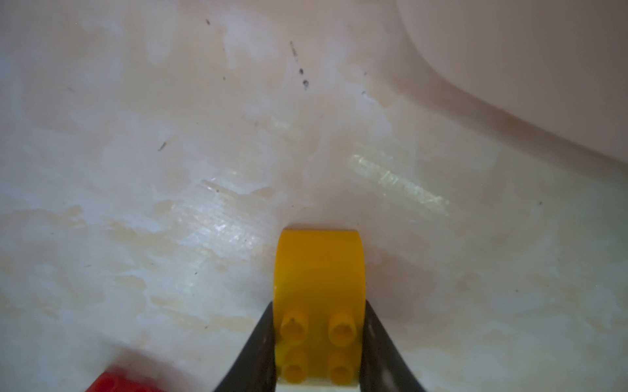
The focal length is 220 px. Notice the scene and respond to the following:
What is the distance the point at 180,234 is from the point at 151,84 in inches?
2.14

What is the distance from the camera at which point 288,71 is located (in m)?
0.08

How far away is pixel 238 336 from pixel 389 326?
2.75 inches

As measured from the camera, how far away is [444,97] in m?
0.08

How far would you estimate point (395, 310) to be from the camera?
0.318 feet

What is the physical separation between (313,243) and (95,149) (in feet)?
0.30

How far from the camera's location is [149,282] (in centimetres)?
9.8

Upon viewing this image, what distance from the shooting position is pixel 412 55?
7.4cm

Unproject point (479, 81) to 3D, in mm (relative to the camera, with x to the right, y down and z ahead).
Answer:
(53, -32, 71)

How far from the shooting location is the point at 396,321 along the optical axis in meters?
0.10

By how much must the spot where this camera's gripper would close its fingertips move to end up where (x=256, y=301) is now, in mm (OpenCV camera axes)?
(-26, -3, 4)

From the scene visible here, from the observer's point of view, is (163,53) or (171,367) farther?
(171,367)

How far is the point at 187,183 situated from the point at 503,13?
0.395 ft

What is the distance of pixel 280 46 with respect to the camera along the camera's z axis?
0.07 metres

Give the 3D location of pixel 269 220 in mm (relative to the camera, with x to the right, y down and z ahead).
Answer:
(-19, 13, 89)

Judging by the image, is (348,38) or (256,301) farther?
(256,301)

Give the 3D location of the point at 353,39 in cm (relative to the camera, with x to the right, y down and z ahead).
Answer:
(1.2, -4.6, 7.3)

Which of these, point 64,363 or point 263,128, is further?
point 64,363

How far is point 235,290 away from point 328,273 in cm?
4.8

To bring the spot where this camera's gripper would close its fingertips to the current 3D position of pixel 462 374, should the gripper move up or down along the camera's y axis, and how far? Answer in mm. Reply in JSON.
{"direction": "down", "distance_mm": 33}

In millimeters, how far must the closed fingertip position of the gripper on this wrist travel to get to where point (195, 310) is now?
55

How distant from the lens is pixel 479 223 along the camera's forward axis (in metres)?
0.09

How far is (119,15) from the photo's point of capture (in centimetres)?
7.4

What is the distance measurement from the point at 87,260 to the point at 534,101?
183 millimetres

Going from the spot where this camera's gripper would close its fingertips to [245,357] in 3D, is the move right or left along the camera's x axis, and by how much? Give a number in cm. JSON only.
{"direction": "left", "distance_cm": 1.9}
